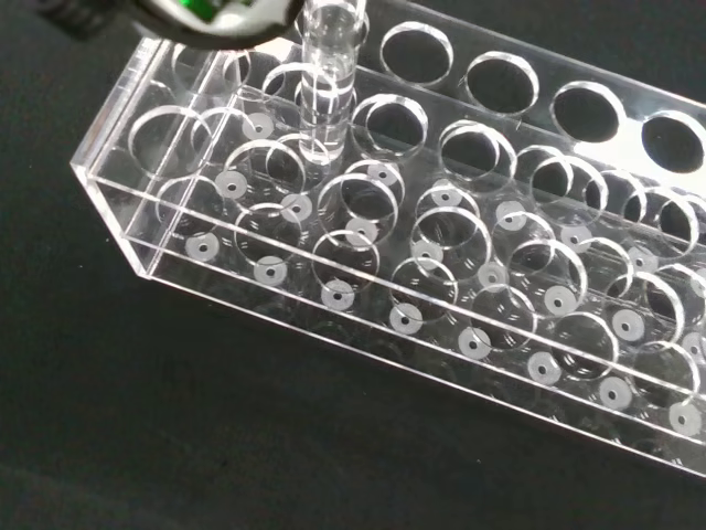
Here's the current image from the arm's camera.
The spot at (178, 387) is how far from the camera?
21.4 cm
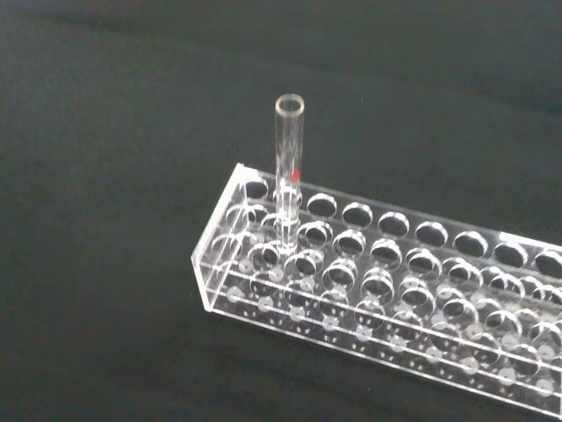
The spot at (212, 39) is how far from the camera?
56.6 cm
